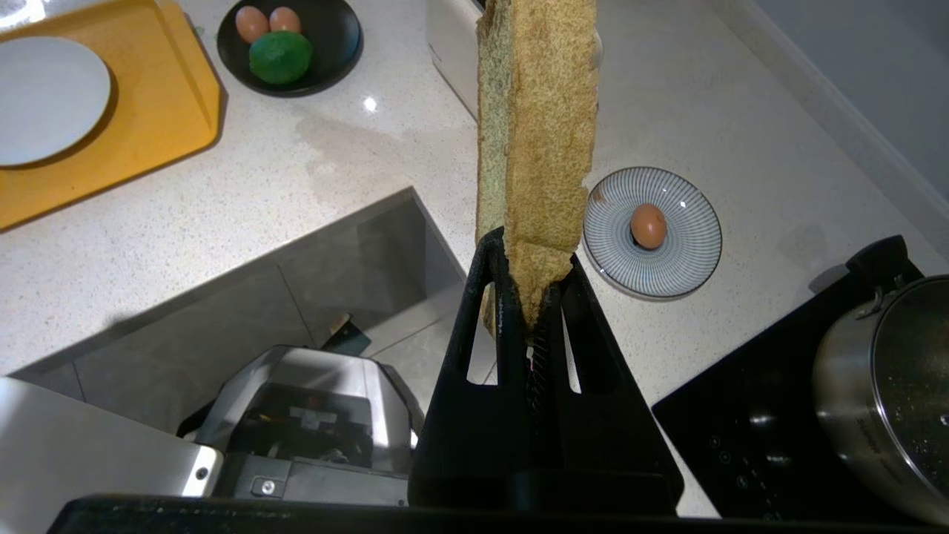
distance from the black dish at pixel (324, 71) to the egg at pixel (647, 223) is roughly 0.494 metres
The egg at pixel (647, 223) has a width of 0.043 metres.
